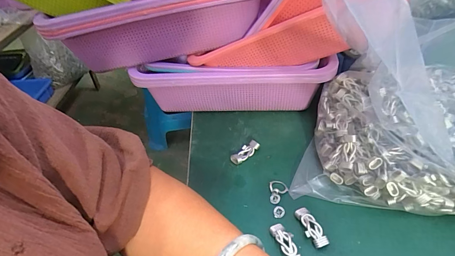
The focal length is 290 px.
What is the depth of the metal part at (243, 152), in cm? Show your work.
Edges: (232, 162), (257, 142)
Real span ~ 4.4 cm
Span in the image = sqrt((257 - 232)**2 + (162 - 142)**2) = 32 px
Distance = focal length * real span / span in the image = 290 * 4.4 / 32 = 39.9 cm
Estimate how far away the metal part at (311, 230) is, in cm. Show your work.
Edges: (300, 208), (322, 247)
Real span ~ 4.9 cm
Span in the image = sqrt((322 - 300)**2 + (247 - 208)**2) = 45 px
Distance = focal length * real span / span in the image = 290 * 4.9 / 45 = 31.6 cm
